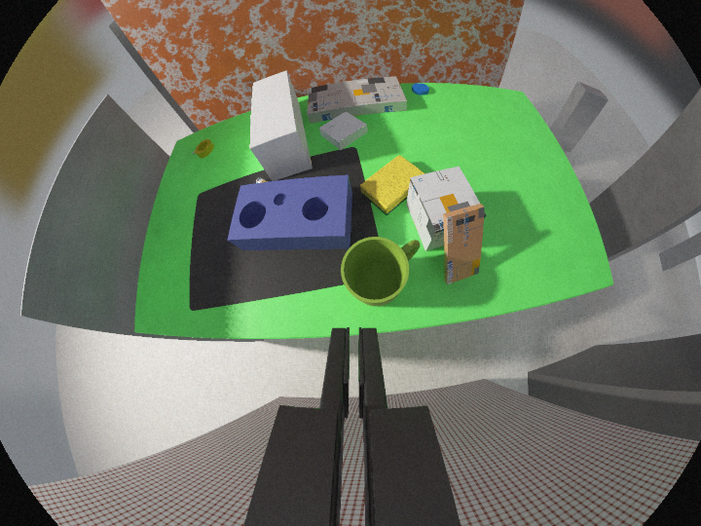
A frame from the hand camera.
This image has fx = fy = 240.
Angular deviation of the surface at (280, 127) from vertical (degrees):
90
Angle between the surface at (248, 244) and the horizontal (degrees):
89
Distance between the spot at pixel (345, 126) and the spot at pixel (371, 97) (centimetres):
10.3
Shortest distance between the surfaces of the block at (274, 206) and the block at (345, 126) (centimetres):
10.3
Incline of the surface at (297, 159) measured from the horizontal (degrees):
90
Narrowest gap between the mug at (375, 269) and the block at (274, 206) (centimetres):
3.1
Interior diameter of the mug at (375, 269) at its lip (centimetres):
7.2
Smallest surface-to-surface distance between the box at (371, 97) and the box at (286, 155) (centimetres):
1.6
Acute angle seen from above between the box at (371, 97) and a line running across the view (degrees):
5
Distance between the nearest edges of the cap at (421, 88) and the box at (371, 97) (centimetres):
3.4
